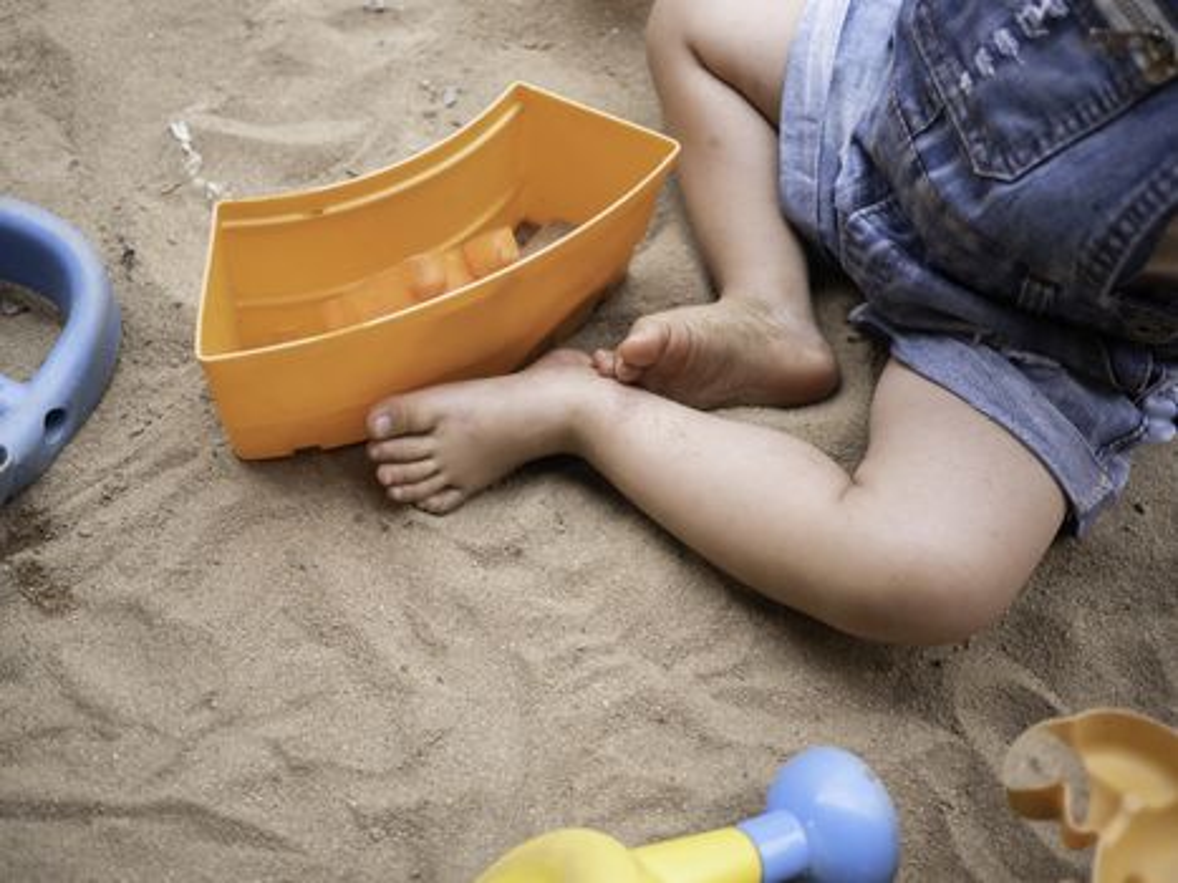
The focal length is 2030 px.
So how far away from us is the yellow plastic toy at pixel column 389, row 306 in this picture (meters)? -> ~1.03 m
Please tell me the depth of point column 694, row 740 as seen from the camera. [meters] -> ~0.91 m
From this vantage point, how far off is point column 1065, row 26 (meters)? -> ~0.91 m
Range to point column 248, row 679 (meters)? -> ~0.92 m
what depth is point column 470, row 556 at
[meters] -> ~0.96 m
